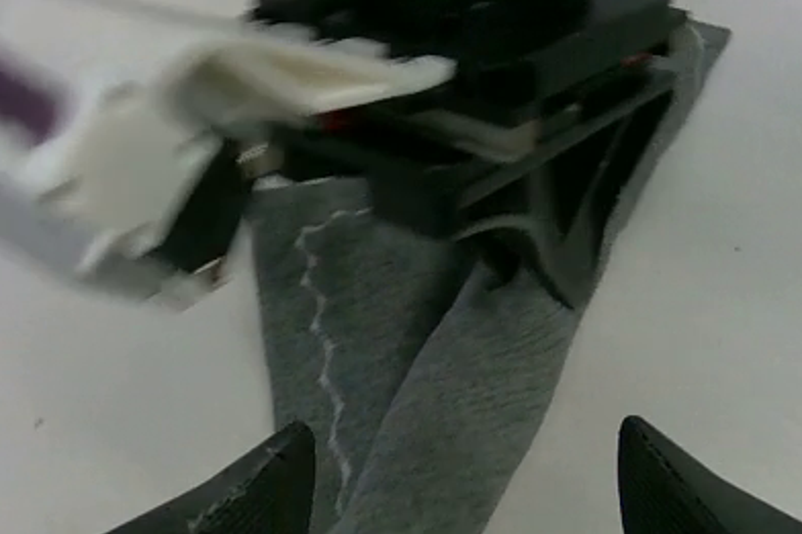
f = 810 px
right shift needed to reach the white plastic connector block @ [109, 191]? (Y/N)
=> N.
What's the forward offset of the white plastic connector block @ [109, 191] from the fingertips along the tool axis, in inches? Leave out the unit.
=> 0.3
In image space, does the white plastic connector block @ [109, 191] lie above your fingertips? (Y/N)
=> Y.
